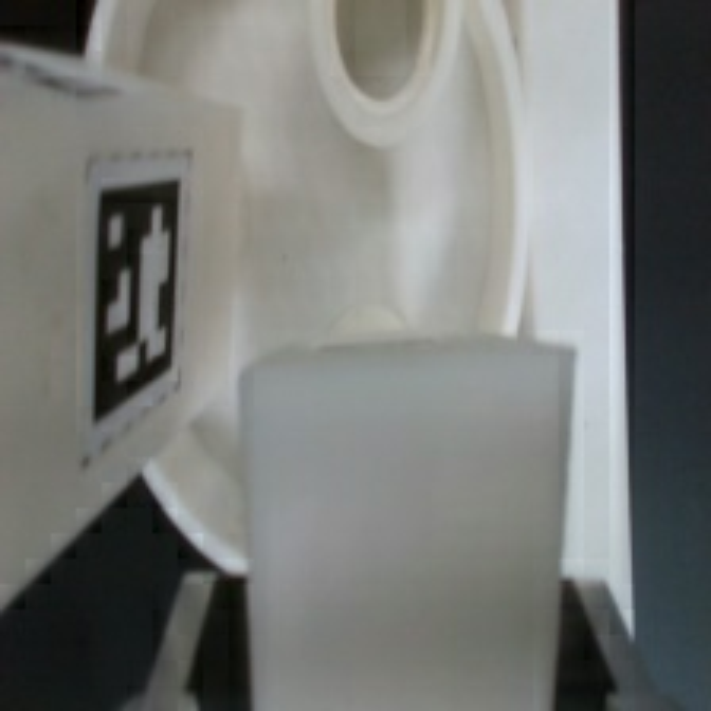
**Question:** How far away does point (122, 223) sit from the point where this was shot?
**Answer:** 0.076 m.

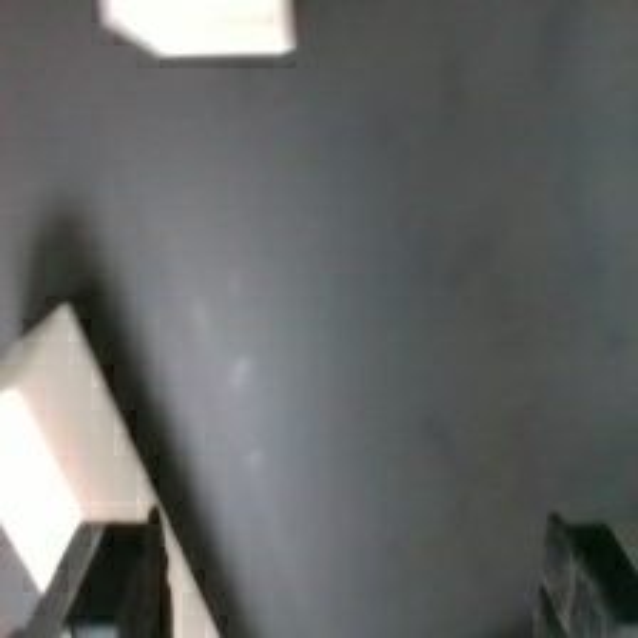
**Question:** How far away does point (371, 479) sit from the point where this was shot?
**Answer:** 0.167 m.

